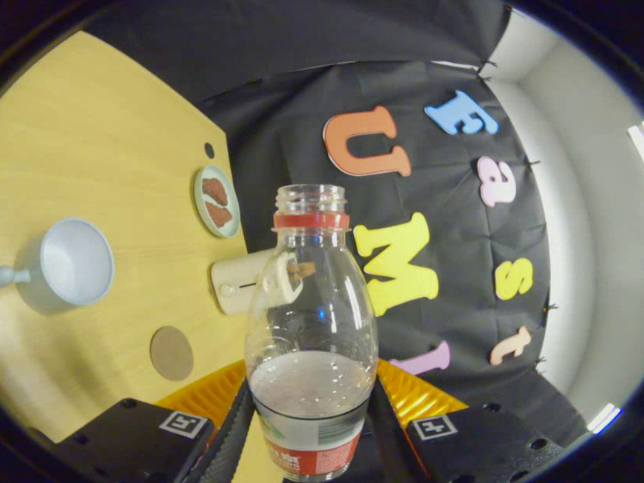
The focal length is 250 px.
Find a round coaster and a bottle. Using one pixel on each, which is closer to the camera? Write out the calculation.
Round coaster: pixel (172, 359), depth ≈ 34.3 cm
Bottle: pixel (310, 353), depth ≈ 9.4 cm
Comparison: 9.4 < 34.3
Closer: bottle
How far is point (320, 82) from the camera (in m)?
0.752
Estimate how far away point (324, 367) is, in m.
0.094
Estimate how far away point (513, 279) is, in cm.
88.3
